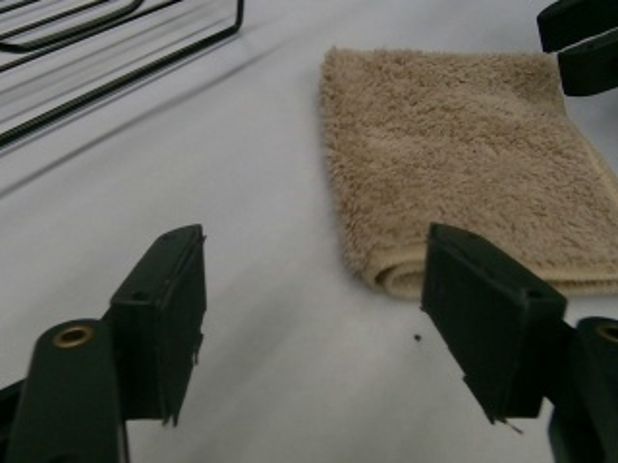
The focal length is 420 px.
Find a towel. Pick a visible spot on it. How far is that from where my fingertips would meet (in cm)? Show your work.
Where the fingertips would meet: pixel (309, 255), depth ≈ 11.2 cm
Towel: pixel (481, 163), depth ≈ 18.4 cm
Ahead = object depth − fingertip depth = 18.4 − 11.2 = 7.2 cm
Right of the fingertips ≈ 8.3 cm
Down from the fingertips ≈ -3.7 cm
Distance = √(ahead² + right² + down²) = √(7.2² + 8.3² + (-3.7)²) = 11.6 cm
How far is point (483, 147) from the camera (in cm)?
18.8
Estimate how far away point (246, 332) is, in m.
0.14
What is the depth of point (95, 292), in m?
0.15
